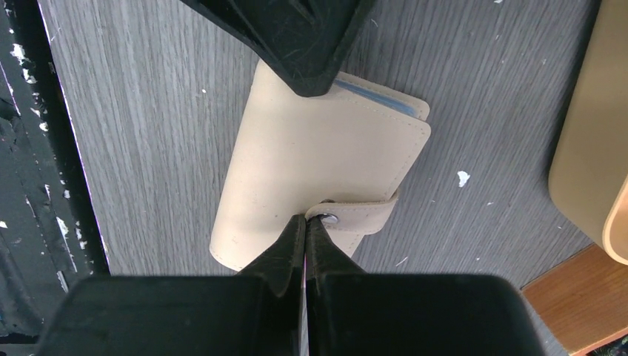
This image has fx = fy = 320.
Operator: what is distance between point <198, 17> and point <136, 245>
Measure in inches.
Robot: Roughly 5.0 inches.
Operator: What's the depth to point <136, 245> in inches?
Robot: 7.0 inches or so.
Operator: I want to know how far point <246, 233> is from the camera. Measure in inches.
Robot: It's about 5.9 inches away.
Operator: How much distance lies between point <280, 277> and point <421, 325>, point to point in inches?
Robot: Somewhere around 2.0 inches.
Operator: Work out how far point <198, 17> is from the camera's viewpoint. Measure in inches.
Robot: Close to 4.8 inches.
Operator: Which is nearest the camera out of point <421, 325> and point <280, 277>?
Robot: Should be point <421, 325>.
